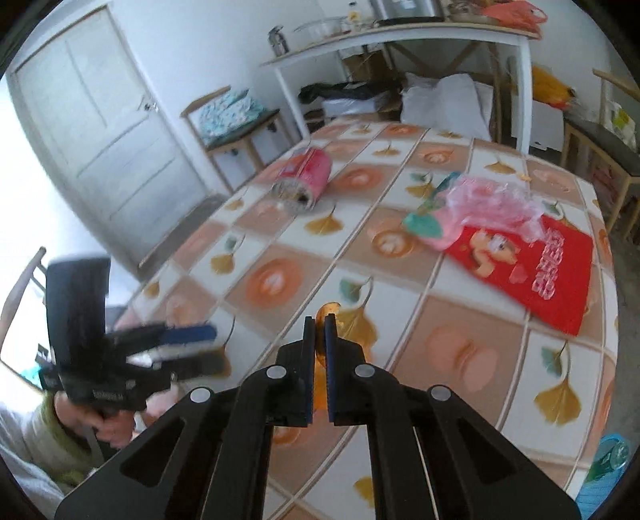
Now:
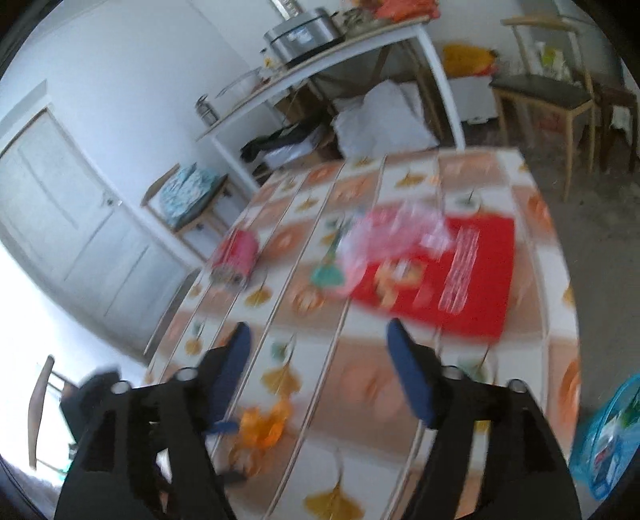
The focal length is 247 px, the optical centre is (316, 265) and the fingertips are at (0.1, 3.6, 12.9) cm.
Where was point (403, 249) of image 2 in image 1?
[499, 225]
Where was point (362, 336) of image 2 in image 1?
[455, 297]
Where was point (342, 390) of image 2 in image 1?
[429, 350]
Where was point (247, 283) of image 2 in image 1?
[313, 206]
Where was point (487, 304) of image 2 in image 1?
[569, 302]
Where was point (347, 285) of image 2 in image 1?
[442, 240]
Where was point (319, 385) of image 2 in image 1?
[403, 338]
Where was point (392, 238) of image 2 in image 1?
[492, 211]
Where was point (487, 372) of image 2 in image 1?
[562, 365]
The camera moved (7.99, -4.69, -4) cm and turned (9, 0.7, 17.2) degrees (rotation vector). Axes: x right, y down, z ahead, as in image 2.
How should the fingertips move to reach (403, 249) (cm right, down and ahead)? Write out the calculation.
Match in image 1: (499, 225)
Lens distortion: too large to triangulate
Depth by eye ≈ 25.1 cm
Right of the camera ≈ 9.3 cm
Down from the camera ≈ -1.7 cm
From the fingertips = (right, down, depth) - fingertips = (9.3, -1.7, 25.1) - (0.1, 3.6, 12.9) = (9.2, -5.3, 12.2) cm
Would closing now pinch that exact spot? no
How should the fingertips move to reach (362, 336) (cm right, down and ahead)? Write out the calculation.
Match in image 1: (455, 297)
Lens distortion: too large to triangulate
Depth by eye ≈ 22.1 cm
Right of the camera ≈ 4.3 cm
Down from the camera ≈ 6.7 cm
From the fingertips = (right, down, depth) - fingertips = (4.3, 6.7, 22.1) - (0.1, 3.6, 12.9) = (4.2, 3.1, 9.2) cm
Would closing now pinch that exact spot? no
